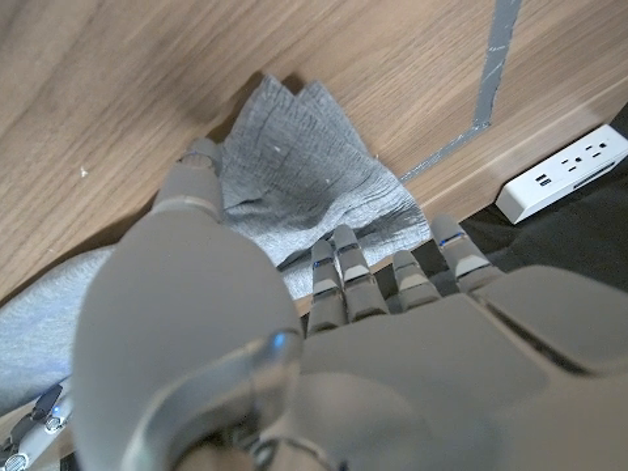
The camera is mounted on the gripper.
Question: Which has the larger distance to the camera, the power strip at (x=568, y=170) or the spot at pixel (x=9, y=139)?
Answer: the power strip at (x=568, y=170)

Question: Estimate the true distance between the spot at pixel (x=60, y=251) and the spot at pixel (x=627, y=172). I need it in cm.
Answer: 70.2 centimeters

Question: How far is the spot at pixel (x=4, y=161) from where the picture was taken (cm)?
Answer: 12.2 centimeters

